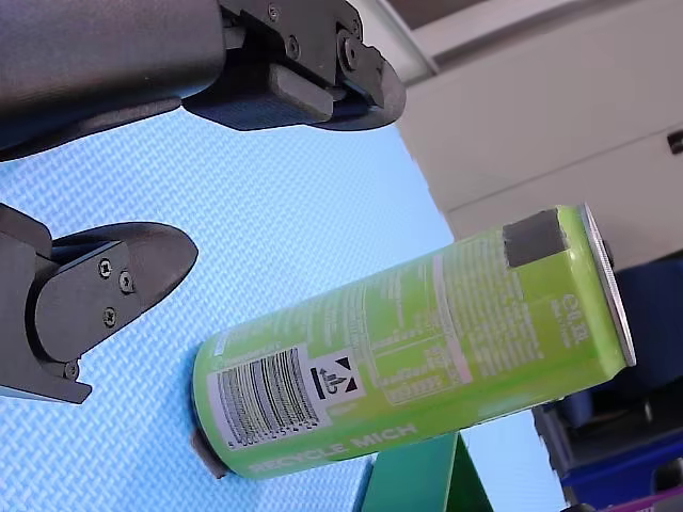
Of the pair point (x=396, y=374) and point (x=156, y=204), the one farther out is point (x=156, y=204).
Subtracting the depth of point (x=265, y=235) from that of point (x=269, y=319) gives -93 mm.
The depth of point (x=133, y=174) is 258 mm.
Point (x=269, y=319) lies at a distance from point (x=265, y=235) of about 99 mm.
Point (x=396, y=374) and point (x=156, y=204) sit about 115 mm from each other.
